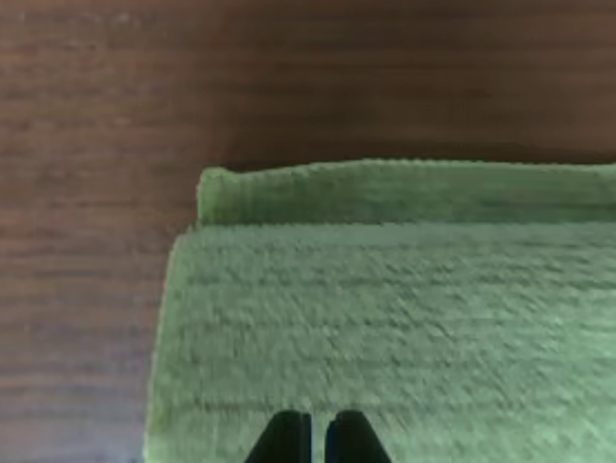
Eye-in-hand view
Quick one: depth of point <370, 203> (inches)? 6.6
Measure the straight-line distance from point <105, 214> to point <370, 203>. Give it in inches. 2.4
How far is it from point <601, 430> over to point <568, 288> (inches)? 1.2
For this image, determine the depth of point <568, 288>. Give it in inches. 6.2
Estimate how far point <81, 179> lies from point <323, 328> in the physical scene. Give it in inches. 2.6
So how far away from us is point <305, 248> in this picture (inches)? 6.1
